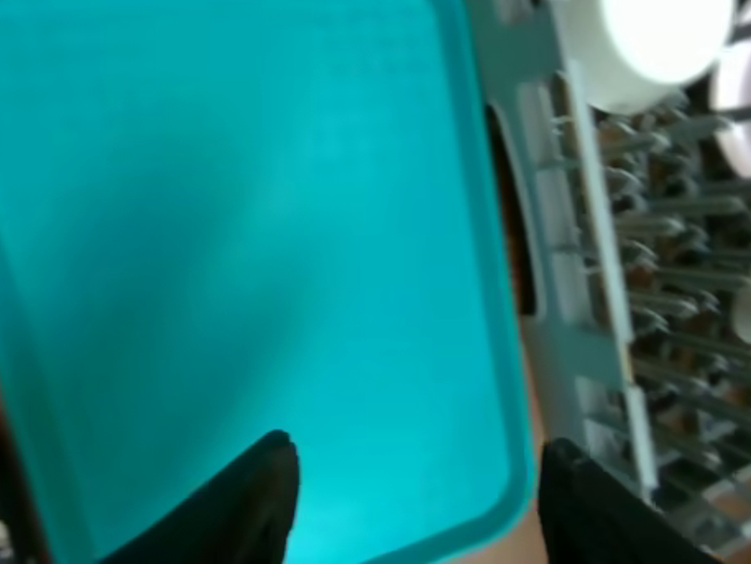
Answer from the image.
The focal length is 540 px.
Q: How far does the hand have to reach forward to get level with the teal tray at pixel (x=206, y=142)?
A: roughly 243 mm
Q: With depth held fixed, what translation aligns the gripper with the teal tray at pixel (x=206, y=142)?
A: 126 mm to the left; 2 mm up
